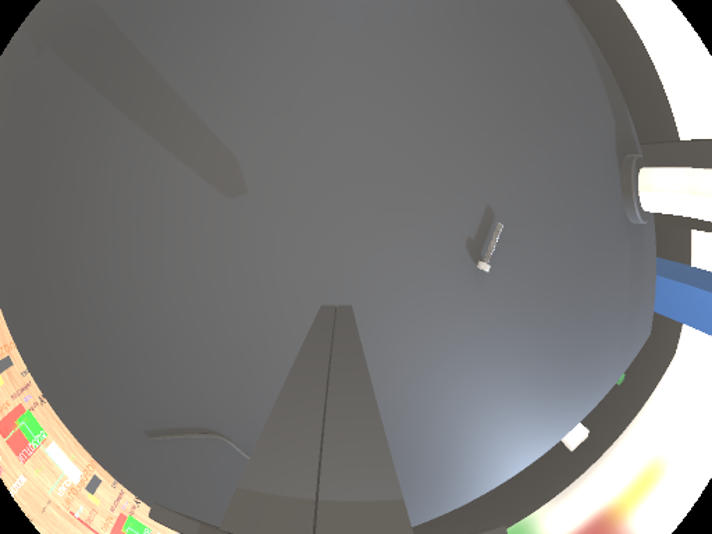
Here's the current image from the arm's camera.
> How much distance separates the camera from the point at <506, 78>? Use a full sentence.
From the viewpoint of this photo, the point at <506, 78> is 147mm away.
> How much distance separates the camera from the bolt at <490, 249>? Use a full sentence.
From the viewpoint of this photo, the bolt at <490, 249> is 166mm away.
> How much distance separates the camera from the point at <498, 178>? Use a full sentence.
From the viewpoint of this photo, the point at <498, 178> is 163mm away.
